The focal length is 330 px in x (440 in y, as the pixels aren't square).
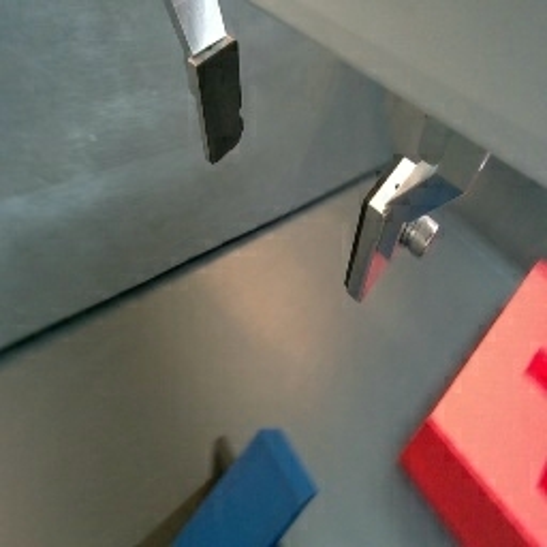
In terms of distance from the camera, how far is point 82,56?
0.936ft

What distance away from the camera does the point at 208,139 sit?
0.156m

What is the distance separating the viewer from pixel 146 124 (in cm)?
31.2

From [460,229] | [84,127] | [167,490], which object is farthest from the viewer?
[460,229]

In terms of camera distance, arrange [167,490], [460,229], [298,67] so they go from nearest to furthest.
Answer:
[167,490] < [298,67] < [460,229]

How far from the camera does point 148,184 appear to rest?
310mm

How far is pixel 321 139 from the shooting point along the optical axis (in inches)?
17.24

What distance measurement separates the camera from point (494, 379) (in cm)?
25.0

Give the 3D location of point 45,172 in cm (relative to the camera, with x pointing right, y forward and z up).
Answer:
(-17.8, 26.6, 6.1)

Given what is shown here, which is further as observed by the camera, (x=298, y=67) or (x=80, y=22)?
(x=298, y=67)

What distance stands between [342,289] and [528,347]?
16.2cm

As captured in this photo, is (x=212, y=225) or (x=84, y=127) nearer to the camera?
(x=84, y=127)

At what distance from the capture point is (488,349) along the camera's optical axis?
0.873 feet

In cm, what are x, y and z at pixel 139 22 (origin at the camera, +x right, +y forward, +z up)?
(-12.2, 31.5, 17.9)

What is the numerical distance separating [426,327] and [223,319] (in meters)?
0.209

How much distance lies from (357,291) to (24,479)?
22.3 centimetres

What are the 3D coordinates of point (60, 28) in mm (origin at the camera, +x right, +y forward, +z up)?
(-174, 278, 154)

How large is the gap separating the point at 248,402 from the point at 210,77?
0.186 m

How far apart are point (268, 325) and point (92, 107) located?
21.1 cm

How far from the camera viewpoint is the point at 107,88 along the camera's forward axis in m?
0.295

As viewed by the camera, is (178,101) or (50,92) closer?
(50,92)

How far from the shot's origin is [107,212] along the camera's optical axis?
0.948ft

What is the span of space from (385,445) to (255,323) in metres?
0.133
